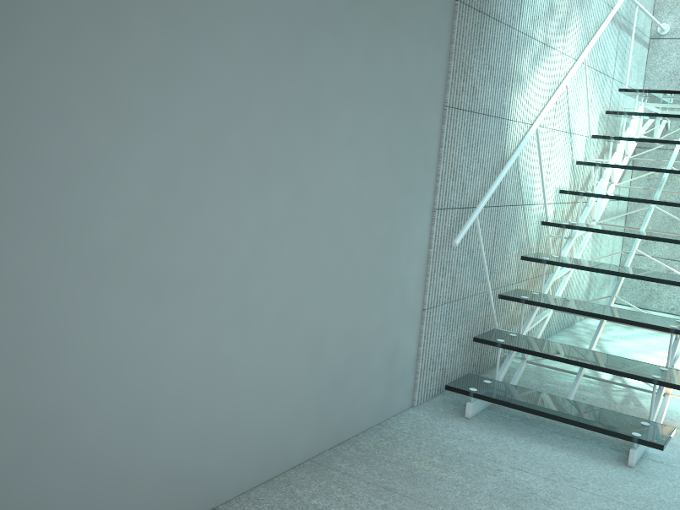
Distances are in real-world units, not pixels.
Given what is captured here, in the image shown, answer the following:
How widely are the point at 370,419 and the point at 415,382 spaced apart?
13.3 inches

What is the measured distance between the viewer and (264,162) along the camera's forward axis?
80.6 inches

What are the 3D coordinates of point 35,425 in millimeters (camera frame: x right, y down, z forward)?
(-629, 353, 1579)

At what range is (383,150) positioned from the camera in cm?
256

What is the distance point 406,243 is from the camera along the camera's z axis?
2.81 m

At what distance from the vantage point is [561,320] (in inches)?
182

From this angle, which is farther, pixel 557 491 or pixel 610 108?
pixel 610 108

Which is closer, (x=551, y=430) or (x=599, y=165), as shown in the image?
(x=551, y=430)

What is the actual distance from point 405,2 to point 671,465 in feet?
6.21

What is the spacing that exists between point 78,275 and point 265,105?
0.70m

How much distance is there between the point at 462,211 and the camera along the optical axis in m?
3.16

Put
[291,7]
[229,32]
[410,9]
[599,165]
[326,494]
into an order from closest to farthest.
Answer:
1. [229,32]
2. [291,7]
3. [326,494]
4. [410,9]
5. [599,165]

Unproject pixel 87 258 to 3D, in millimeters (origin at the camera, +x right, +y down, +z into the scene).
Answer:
(-540, 8, 1614)

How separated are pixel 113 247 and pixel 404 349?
4.98 ft

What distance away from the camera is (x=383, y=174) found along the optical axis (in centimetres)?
259

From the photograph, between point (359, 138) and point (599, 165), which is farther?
point (599, 165)

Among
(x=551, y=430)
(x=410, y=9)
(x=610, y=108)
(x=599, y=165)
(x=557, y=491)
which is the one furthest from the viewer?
(x=610, y=108)

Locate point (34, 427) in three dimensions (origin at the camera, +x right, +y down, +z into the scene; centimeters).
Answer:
(-63, 36, 158)

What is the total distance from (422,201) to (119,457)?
152cm

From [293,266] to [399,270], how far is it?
0.67 m

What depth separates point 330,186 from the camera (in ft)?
7.64

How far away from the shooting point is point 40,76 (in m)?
1.45

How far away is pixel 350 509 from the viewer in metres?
2.17
